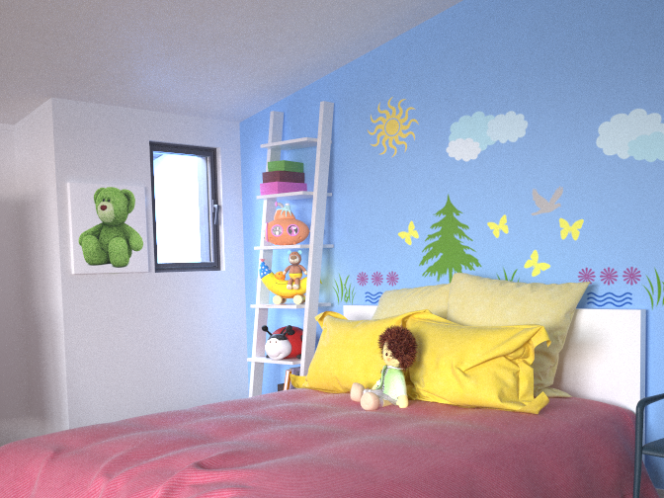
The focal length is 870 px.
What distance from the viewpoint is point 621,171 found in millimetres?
3636

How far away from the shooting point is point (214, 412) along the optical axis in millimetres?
3342

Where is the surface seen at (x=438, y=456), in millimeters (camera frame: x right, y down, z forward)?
(319, 623, 2583)

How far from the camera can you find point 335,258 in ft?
15.2

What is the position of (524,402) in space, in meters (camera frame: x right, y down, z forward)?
(0.71, 0.57, 3.23)

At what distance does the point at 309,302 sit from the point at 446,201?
2.81 feet

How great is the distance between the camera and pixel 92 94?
428 centimetres

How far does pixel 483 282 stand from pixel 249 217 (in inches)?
69.5

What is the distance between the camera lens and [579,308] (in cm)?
367

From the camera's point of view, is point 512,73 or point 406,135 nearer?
point 512,73

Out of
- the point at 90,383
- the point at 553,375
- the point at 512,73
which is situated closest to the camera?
the point at 553,375

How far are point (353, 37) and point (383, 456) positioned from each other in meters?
2.38

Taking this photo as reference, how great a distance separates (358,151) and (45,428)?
2119 millimetres

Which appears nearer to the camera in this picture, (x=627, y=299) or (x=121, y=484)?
(x=121, y=484)

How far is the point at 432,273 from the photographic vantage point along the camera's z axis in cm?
424

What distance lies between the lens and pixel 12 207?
14.5 feet

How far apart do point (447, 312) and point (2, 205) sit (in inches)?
89.5

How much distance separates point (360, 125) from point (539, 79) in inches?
39.4

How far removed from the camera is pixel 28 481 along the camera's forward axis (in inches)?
106

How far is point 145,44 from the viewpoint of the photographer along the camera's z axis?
3.88 meters

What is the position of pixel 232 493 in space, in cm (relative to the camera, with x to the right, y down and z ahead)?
(-26, 63, 220)

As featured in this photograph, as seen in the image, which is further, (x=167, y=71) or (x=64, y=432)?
(x=167, y=71)

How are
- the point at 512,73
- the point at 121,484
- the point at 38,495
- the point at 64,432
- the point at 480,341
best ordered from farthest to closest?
the point at 512,73 → the point at 480,341 → the point at 64,432 → the point at 38,495 → the point at 121,484
